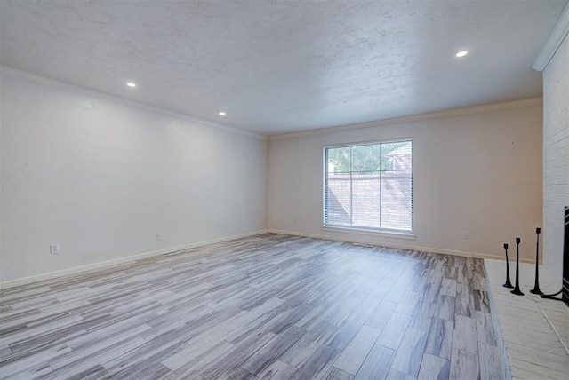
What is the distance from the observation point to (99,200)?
391cm

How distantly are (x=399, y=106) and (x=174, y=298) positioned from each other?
4542mm

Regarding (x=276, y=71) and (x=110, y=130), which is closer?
(x=276, y=71)

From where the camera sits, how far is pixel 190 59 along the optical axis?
288 cm

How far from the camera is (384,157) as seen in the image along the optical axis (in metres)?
5.47

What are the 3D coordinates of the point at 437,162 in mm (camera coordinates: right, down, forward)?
(2942, -520, 4828)

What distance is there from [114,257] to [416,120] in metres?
6.01

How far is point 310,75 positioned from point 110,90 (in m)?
3.01

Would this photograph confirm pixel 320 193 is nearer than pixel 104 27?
No

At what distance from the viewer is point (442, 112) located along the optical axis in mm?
4738

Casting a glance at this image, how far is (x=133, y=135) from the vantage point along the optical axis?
4.34 metres

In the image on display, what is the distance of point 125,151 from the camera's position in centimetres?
424

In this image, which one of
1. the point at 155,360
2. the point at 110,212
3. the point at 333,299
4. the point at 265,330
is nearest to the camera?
the point at 155,360

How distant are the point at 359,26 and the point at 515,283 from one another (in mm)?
2813

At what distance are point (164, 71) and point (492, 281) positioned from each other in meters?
4.41

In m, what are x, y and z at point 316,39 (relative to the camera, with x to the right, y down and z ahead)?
(0.32, -1.48, 2.46)

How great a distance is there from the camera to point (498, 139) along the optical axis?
4.32 m

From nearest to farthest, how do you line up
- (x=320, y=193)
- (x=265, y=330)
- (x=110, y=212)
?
(x=265, y=330)
(x=110, y=212)
(x=320, y=193)

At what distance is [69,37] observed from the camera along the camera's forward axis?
2.47 m

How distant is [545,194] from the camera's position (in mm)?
2686

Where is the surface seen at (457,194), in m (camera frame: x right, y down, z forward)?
(3.20, 0.09, 4.66)

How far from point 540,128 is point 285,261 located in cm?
462

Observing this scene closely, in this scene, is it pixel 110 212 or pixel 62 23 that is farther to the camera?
pixel 110 212
